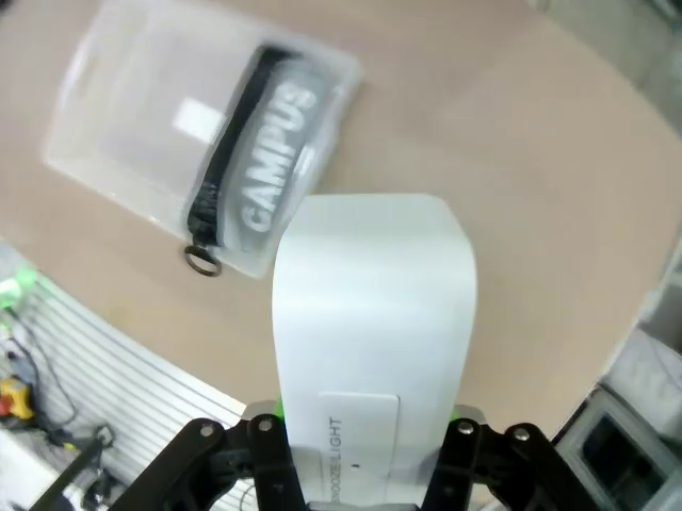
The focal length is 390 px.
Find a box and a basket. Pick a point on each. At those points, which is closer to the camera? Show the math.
Box: pixel (373, 319), depth ≈ 8.8 cm
Basket: pixel (117, 181), depth ≈ 38.9 cm
Compare the depths: 8.8 < 38.9
Answer: box
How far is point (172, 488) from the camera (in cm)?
8.4
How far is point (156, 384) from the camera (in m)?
0.614
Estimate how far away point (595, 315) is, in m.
0.409
